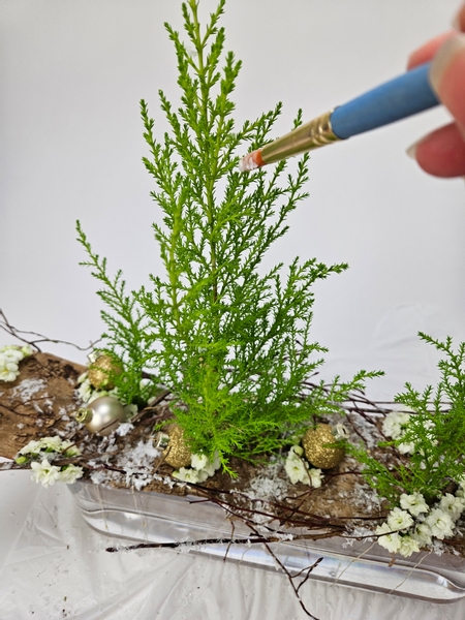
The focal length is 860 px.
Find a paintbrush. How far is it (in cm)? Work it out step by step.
Pixel: (352, 119)
Endpoints: (239, 166), (429, 84)
Size in the image = sqrt((429 - 239)**2 + (166 - 84)**2) = 207 px
True size ~ 7.7 cm
Distance from the camera = focal length * true size / size in the image = 860 * 7.7 / 207 = 32.0 cm
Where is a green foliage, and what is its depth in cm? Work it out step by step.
Pixel: (122, 331)
Endpoints: (79, 223), (143, 403)
Size in the image = sqrt((143 - 79)**2 + (403 - 223)**2) = 191 px
True size ~ 11.3 cm
Distance from the camera = focal length * true size / size in the image = 860 * 11.3 / 191 = 50.9 cm
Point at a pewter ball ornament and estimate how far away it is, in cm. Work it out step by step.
Pixel: (101, 415)
Endpoints: (76, 420), (125, 410)
Size in the image = sqrt((125 - 76)**2 + (420 - 410)**2) = 50 px
True size ~ 2.8 cm
Distance from the camera = focal length * true size / size in the image = 860 * 2.8 / 50 = 48.2 cm
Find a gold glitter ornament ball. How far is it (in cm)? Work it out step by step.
Pixel: (320, 448)
Endpoints: (312, 429), (331, 467)
Size in the image = sqrt((331 - 312)**2 + (467 - 429)**2) = 42 px
True size ~ 2.3 cm
Distance from the camera = focal length * true size / size in the image = 860 * 2.3 / 42 = 47.1 cm
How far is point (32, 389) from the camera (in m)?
0.520
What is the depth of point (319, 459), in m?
0.473
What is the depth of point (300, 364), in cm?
48.3
